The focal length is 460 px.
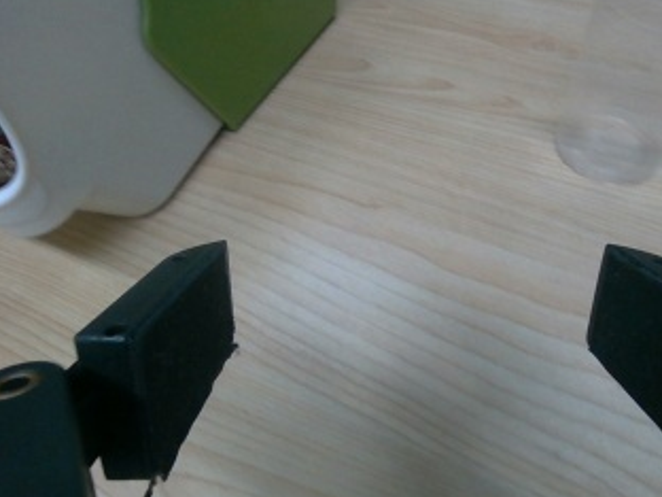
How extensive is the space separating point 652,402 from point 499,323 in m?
0.094

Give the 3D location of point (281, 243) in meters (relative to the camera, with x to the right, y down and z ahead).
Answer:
(-0.021, -0.002, 0.199)

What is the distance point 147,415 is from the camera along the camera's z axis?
67mm

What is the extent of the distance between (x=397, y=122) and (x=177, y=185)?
11.2 centimetres

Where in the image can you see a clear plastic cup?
(610, 147)

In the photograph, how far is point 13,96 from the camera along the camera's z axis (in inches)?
5.35

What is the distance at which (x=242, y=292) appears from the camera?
0.613ft

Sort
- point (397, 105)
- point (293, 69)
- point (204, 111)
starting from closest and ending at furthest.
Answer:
1. point (204, 111)
2. point (397, 105)
3. point (293, 69)

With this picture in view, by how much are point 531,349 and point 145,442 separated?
137mm

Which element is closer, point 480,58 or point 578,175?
point 578,175

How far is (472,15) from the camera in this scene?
287 millimetres

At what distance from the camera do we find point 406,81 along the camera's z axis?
0.254m

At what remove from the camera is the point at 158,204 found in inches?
8.23

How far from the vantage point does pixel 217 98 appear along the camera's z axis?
21.7 cm

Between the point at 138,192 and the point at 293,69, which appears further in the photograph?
the point at 293,69

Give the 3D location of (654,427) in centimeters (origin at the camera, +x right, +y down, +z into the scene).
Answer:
(10.6, 5.9, 14.3)

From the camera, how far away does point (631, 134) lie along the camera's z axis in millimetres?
177

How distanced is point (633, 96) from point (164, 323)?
0.590ft
